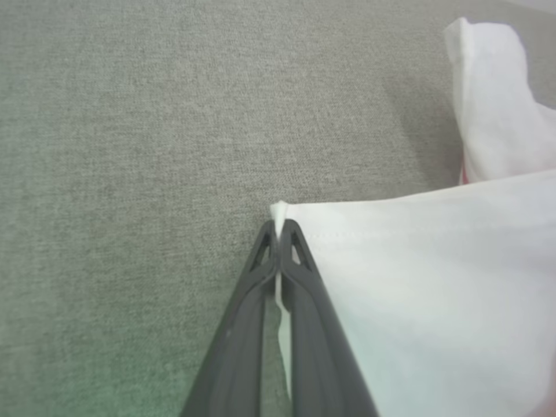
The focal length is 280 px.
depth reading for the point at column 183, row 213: 4.3in
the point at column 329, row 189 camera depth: 5.0in
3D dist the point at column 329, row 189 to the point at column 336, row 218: 0.7in
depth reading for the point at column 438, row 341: 4.1in
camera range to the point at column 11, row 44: 4.9in
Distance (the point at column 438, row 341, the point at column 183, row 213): 4.3in
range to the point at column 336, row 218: 4.6in
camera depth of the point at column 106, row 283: 3.7in
